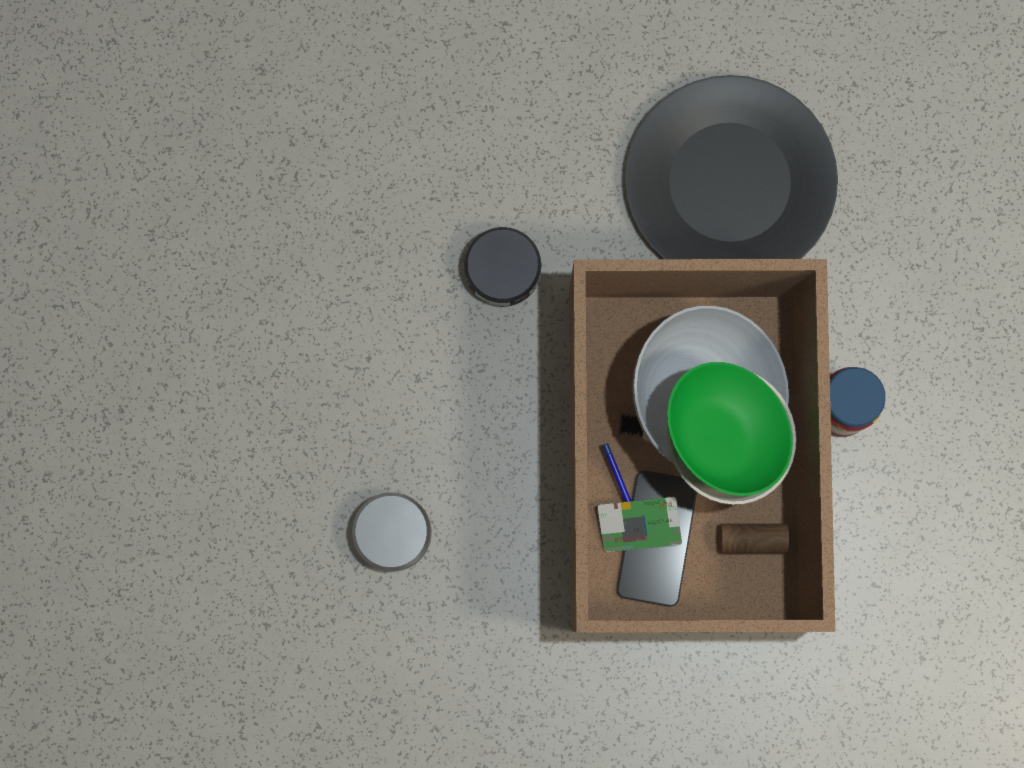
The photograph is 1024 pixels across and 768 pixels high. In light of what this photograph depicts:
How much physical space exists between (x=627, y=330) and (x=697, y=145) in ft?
0.737

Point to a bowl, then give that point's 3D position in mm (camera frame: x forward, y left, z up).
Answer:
(729, 429), at (2007, -226, -47)

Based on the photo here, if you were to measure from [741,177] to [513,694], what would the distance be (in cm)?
62.7

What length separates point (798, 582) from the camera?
2.107 m

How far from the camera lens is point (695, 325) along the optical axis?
6.765ft

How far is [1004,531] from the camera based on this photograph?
2.117 m

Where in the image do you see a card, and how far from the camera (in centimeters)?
(640, 524), 209.5 centimeters

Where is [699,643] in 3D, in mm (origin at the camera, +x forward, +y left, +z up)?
(2103, -204, -283)

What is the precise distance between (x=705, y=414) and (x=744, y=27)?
18.79 inches

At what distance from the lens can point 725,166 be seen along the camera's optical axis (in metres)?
2.162

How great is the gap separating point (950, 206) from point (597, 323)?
16.46 inches

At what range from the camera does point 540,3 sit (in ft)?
7.184

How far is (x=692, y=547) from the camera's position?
2.112m

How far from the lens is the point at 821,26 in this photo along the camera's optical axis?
7.171 feet

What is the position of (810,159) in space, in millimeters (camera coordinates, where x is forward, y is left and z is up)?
(2155, -334, 251)

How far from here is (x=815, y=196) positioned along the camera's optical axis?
214.8 centimetres

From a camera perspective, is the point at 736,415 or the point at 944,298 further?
the point at 944,298

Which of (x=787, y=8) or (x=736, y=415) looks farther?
(x=787, y=8)
